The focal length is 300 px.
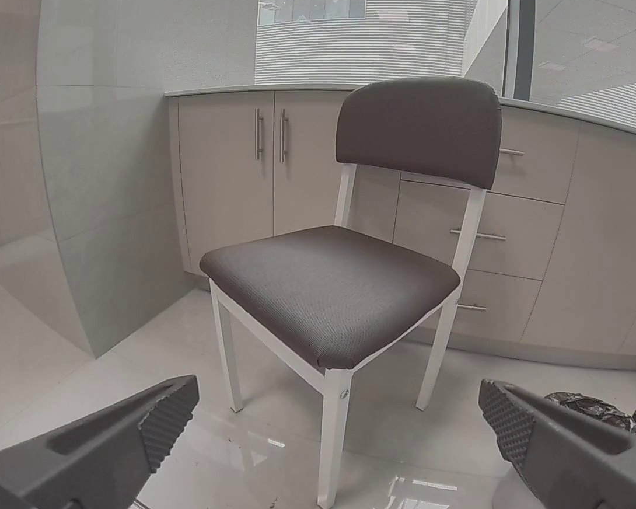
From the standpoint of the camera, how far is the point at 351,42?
114.3 centimetres

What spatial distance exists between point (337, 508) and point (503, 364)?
713mm

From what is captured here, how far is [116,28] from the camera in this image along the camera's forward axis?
0.63 metres

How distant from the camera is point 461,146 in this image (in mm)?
503

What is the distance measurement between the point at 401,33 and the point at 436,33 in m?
0.15

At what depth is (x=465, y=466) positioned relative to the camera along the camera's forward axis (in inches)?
22.97

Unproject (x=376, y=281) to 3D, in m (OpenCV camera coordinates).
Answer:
(0.096, 0.045, 0.488)

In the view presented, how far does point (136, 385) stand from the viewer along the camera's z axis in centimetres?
77.0

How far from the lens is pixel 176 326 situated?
104.0 centimetres

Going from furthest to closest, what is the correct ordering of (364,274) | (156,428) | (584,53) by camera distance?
(584,53) > (364,274) > (156,428)

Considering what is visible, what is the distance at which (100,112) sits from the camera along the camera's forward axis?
2.249ft

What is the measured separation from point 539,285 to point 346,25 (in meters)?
1.28

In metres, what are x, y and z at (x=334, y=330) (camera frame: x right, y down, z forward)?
(0.020, 0.093, 0.363)

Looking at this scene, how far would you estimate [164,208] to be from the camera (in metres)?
1.01

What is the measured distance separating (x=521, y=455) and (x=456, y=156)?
0.55 metres

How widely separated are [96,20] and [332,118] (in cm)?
72.2

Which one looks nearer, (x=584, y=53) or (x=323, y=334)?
(x=323, y=334)

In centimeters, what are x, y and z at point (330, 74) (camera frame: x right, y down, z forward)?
(5.1, -81.7, 123.3)

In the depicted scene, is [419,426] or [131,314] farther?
[131,314]

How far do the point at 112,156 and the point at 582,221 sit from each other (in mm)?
1335

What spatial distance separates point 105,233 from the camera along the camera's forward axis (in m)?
0.80

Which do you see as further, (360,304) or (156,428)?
(360,304)

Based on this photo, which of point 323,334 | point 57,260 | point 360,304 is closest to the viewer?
point 323,334
